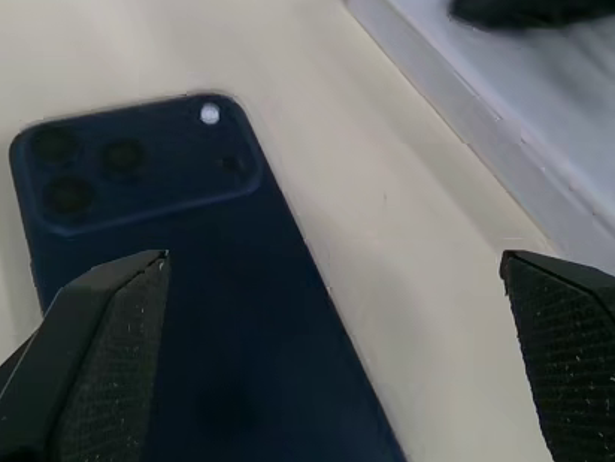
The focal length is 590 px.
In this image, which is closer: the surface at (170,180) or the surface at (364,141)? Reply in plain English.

That's the surface at (170,180).

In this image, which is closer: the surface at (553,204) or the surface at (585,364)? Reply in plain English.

That's the surface at (585,364).

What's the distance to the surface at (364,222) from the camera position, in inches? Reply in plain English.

Approximately 8.0in.

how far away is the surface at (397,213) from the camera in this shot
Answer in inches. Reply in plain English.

Approximately 8.2in.

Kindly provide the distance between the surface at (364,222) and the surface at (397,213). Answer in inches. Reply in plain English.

0.5in or so.

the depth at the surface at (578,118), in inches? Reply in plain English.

9.1in or so.

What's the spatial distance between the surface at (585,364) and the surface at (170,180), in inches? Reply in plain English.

approx 5.2in

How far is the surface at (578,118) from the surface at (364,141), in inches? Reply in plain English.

About 3.3in.

